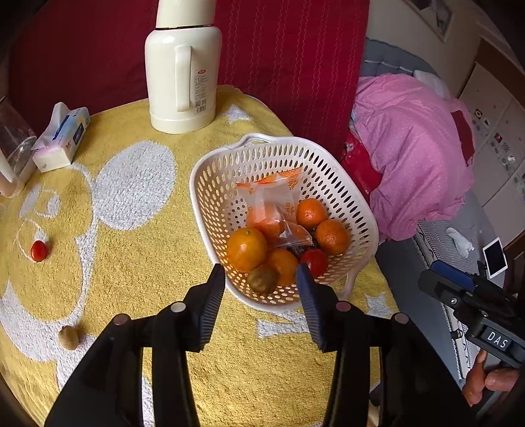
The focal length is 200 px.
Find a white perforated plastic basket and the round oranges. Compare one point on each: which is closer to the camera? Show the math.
White perforated plastic basket: at (213, 196), depth: about 22.0 cm
Round oranges: at (246, 249), depth: about 16.9 cm
Compare the depths: 16.9 < 22.0
Answer: round oranges
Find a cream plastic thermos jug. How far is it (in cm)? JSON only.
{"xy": [182, 66], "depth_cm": 18.2}
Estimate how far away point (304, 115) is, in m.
0.871
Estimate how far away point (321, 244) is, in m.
0.204
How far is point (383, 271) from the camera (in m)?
1.001
